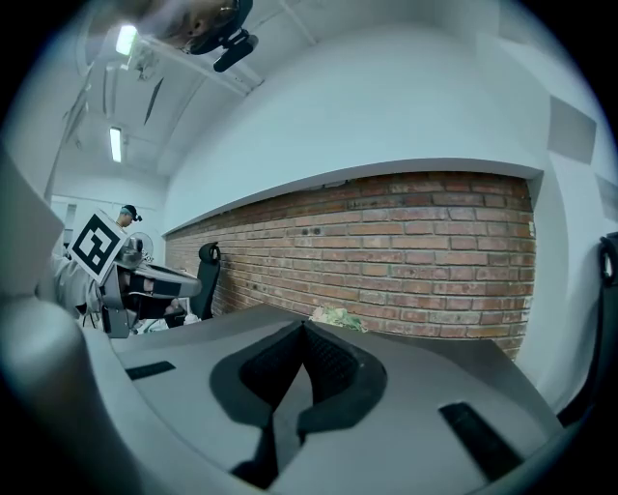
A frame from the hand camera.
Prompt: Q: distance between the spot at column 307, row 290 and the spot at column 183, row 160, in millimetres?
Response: 3564 millimetres.

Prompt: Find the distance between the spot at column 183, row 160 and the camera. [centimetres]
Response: 220.2 centimetres.

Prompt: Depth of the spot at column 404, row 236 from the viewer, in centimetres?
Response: 52.6 centimetres.

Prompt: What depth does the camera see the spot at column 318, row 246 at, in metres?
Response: 0.723 metres.

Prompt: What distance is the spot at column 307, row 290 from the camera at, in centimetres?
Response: 73.9 centimetres.

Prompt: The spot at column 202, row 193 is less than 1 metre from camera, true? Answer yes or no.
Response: No.

